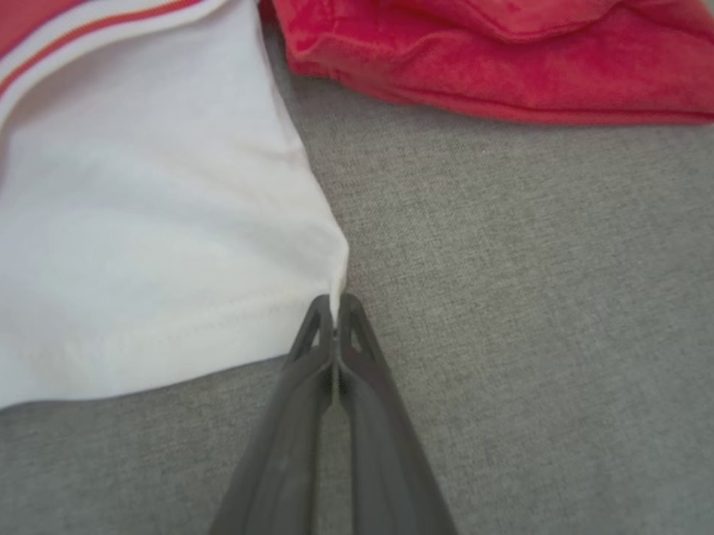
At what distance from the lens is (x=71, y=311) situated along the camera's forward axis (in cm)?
9.4

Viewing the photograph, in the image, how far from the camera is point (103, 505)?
8.4 centimetres

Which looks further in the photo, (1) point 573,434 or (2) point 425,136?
(2) point 425,136

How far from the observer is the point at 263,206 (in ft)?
0.325

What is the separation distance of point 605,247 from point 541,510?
0.249ft

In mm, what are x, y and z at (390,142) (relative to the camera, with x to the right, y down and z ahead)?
(11, -41, 120)

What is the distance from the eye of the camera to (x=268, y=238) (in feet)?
0.325

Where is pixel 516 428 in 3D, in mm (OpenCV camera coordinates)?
(42, 42, 96)

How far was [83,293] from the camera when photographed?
0.095 m

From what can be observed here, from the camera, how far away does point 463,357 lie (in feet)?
0.326

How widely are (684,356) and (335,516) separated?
4.25 inches

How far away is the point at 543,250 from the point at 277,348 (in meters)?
0.082

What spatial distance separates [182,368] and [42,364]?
34mm

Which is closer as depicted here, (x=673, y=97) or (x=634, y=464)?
(x=634, y=464)

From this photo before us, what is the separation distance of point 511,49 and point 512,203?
4.5 centimetres

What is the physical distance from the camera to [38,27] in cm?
9.2

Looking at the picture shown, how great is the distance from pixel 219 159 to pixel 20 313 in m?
0.067

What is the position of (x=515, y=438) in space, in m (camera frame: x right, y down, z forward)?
(0.041, 0.045, 0.096)

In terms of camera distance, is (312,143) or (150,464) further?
(312,143)

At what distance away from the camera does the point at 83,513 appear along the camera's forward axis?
3.27 inches

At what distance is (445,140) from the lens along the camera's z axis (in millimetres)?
121
